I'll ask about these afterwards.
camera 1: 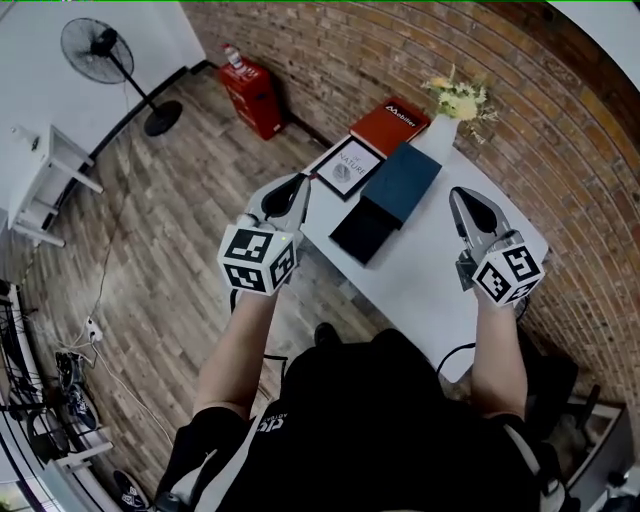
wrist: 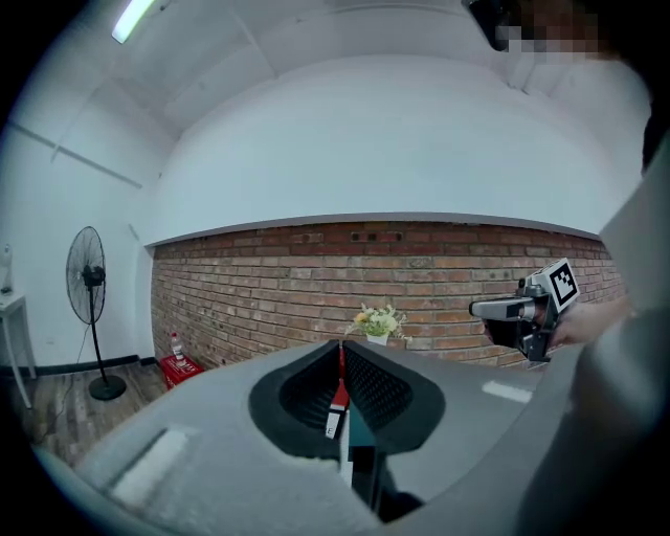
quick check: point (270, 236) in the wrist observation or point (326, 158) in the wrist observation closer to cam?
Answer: Point (326, 158) in the wrist observation
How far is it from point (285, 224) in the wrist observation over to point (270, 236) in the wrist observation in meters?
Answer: 0.159 m
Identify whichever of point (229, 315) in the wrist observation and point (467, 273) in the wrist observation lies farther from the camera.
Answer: Point (229, 315) in the wrist observation
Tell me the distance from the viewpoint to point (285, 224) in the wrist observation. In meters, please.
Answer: 0.720 m
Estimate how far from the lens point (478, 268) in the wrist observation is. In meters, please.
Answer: 0.566 m
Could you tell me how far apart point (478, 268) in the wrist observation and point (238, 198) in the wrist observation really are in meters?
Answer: 1.239 m
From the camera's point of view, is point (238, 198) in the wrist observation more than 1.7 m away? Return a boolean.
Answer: False
